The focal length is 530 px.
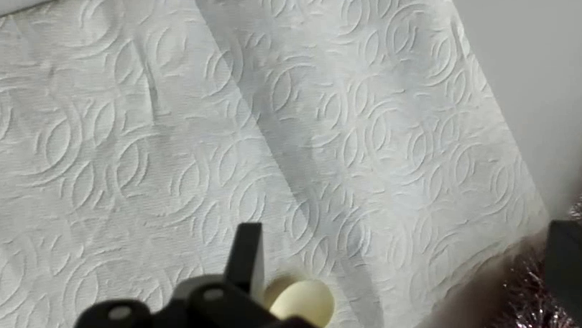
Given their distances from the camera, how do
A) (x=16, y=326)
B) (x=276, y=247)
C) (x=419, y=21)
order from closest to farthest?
(x=16, y=326), (x=276, y=247), (x=419, y=21)

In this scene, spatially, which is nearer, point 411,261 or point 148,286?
point 148,286

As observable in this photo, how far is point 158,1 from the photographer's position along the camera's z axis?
0.313 metres

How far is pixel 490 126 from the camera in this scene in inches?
15.04

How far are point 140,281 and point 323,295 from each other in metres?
0.109

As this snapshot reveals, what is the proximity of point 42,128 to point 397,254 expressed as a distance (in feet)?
0.744

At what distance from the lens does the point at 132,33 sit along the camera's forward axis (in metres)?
0.308

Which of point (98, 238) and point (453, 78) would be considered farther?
point (453, 78)

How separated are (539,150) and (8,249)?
0.361m

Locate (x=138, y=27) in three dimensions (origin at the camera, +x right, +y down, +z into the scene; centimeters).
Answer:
(-8.8, -7.8, 30.9)

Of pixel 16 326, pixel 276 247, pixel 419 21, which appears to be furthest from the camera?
pixel 419 21

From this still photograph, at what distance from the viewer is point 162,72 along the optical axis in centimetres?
31.2

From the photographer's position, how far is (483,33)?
0.387 m

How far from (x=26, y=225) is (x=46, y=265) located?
0.023m

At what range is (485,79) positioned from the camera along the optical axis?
0.385 metres

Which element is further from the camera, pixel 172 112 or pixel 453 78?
pixel 453 78

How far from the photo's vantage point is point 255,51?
32.8cm

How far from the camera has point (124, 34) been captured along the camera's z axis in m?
0.307

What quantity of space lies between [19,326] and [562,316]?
33.0 centimetres

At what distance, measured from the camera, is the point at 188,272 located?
11.96 inches

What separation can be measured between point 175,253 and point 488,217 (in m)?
0.221

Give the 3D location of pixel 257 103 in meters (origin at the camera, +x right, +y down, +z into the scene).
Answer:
(-0.020, -0.037, 0.328)

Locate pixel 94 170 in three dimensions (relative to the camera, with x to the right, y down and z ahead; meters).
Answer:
(-0.108, 0.004, 0.294)
